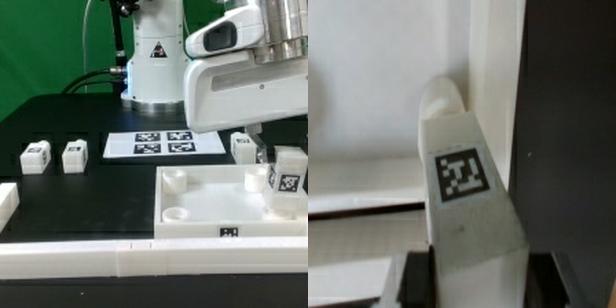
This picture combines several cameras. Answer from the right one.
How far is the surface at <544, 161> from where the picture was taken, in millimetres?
187
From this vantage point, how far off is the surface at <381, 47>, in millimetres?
141
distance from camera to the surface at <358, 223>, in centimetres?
16.7
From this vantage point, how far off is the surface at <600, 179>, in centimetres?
20.2
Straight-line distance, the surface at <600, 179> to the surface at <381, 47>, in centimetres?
19.7
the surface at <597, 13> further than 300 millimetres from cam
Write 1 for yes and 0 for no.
0
